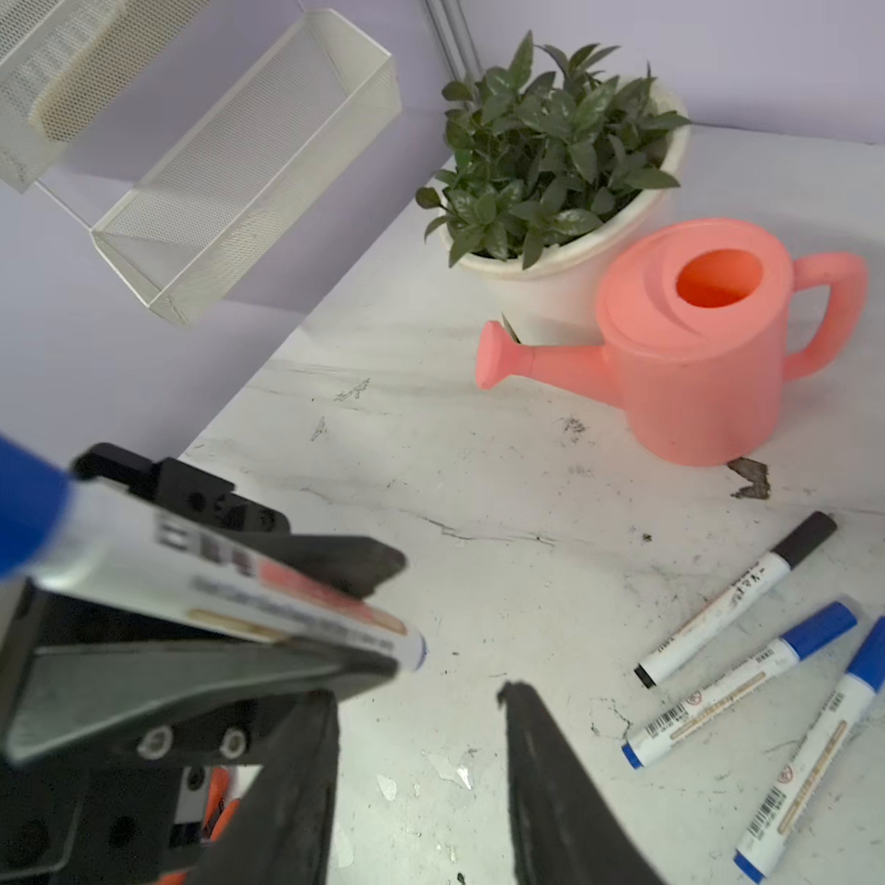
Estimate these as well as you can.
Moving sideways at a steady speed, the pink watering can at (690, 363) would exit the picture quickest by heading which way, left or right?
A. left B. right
B

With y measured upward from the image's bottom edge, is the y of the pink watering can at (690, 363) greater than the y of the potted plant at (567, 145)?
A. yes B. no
B

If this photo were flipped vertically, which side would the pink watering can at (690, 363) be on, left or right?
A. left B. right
B

